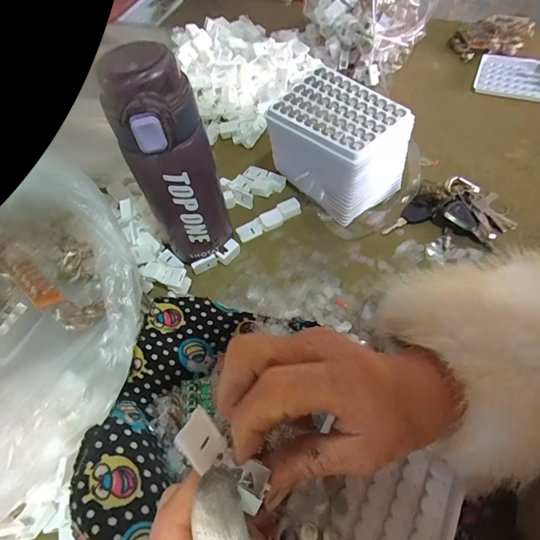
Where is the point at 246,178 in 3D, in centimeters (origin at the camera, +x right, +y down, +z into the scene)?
(-3.0, -11.8, 46.6)

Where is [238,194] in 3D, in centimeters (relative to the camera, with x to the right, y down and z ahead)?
(-3.8, -9.2, 44.5)

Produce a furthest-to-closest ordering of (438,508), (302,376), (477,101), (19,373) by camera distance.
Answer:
(477,101), (19,373), (438,508), (302,376)

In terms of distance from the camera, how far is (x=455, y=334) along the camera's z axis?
21.9 centimetres

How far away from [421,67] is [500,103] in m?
0.13

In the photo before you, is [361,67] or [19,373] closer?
[19,373]

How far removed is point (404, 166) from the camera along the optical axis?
41.4 cm

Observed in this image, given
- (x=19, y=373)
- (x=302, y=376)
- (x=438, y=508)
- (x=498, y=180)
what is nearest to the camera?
(x=302, y=376)

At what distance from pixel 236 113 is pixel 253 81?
60 mm

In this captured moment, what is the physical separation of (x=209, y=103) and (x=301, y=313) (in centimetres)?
35.2

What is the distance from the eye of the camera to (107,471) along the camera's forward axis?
25.0cm

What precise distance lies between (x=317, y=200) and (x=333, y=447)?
29.9cm

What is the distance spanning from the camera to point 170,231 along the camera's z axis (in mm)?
367

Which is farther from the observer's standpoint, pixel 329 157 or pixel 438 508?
pixel 329 157

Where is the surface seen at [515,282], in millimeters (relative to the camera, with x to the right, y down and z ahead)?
(172, 9, 255)

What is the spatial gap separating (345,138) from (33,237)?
31.9cm

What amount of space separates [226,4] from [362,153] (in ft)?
2.44

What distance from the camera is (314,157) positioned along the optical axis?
378 millimetres

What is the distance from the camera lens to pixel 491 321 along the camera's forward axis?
0.22m

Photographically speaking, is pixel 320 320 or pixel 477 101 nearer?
pixel 320 320

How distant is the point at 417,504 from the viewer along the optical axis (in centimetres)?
23.6

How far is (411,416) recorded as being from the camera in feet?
0.59

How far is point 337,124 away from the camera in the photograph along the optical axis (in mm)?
360
